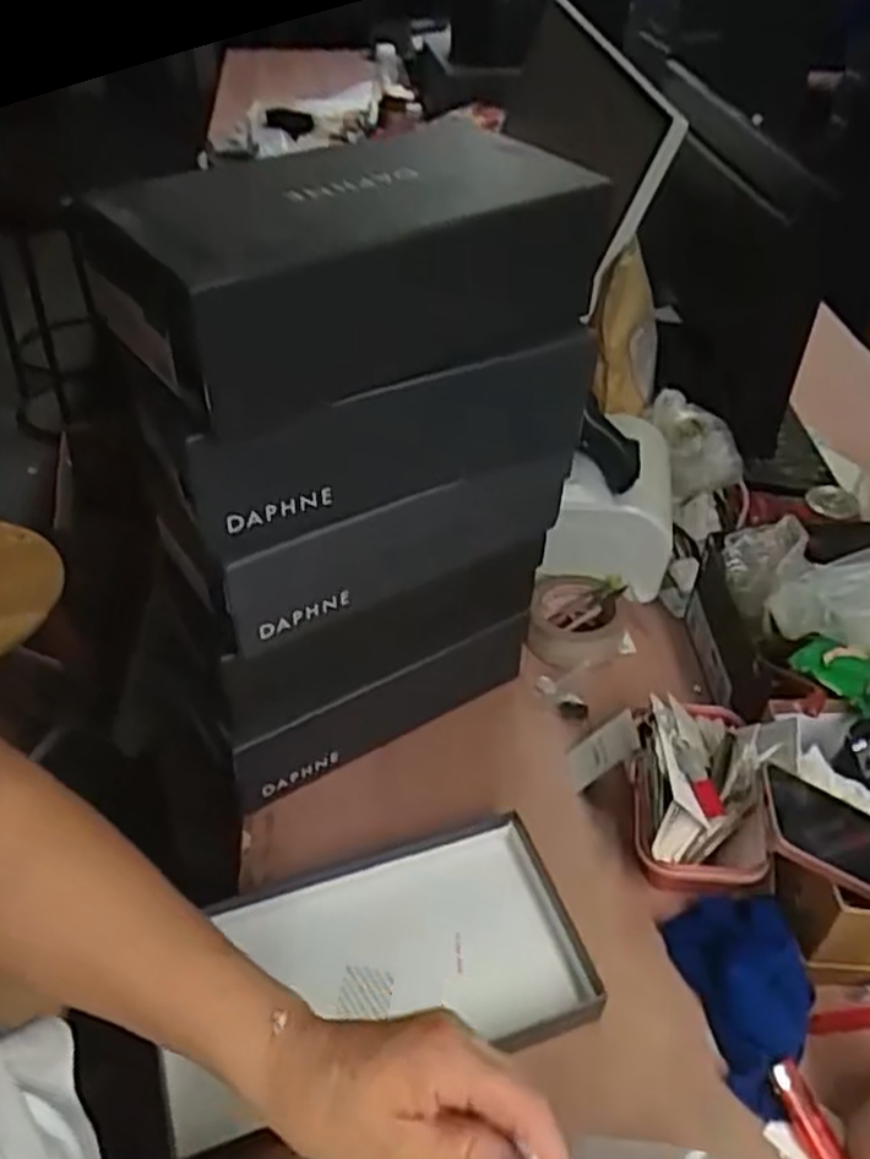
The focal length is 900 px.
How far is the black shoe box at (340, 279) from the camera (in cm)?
58.1
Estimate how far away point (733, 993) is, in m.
0.607
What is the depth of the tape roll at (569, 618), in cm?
91.4
